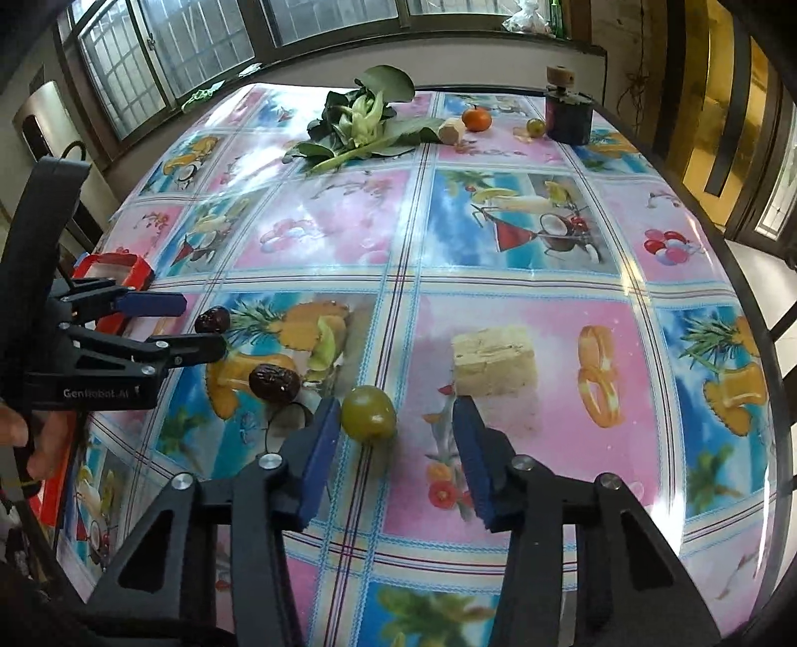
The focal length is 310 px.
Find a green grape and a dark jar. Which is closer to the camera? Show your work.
Green grape: pixel (368, 412), depth ≈ 12.0 cm
Dark jar: pixel (568, 117), depth ≈ 23.3 cm
Compare the depths: 12.0 < 23.3
Closer: green grape
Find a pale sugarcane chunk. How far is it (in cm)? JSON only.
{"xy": [493, 360], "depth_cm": 11.5}
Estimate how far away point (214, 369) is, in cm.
16.7
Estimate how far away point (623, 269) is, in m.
0.155
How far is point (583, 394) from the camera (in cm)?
12.2
